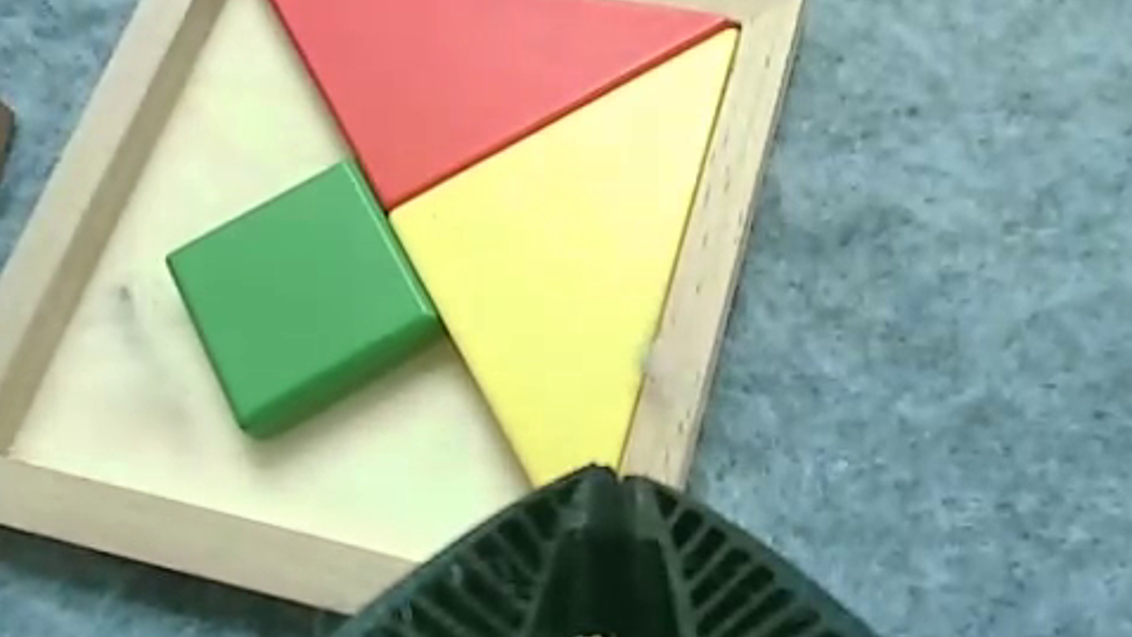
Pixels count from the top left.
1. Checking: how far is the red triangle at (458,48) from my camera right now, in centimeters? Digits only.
19
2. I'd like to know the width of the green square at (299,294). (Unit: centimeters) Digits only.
3
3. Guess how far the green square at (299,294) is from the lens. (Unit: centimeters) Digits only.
17
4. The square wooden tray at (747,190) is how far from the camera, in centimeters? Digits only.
17
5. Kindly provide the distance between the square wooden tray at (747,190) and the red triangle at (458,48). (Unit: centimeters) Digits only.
6
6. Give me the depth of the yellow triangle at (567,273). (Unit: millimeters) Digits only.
170
